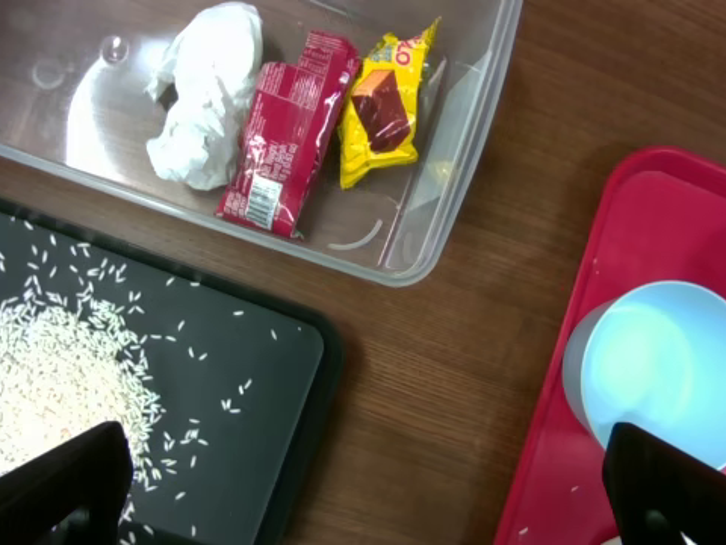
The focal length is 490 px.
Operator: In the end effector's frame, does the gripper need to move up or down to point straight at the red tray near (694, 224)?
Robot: down
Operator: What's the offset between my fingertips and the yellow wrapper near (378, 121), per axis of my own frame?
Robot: 0 centimeters to the right; 3 centimeters up; 22 centimeters forward
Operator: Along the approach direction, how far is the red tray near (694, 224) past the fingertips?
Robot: 26 centimeters
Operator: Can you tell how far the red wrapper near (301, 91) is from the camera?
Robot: 27 centimeters
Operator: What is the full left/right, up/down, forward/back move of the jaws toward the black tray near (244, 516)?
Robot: 8 centimeters to the left; 19 centimeters down; 13 centimeters forward
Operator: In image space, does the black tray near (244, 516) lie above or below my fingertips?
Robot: below
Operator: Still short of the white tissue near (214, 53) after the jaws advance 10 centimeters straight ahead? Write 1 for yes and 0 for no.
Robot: 1
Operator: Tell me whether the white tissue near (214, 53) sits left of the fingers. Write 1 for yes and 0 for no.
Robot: 1
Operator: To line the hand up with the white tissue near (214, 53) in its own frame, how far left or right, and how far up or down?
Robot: 9 centimeters to the left; 6 centimeters up
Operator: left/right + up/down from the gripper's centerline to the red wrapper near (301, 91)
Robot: 4 centimeters to the left; 4 centimeters up
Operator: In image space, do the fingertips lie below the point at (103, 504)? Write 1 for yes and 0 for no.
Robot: 0
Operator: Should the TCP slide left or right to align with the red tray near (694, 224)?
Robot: right
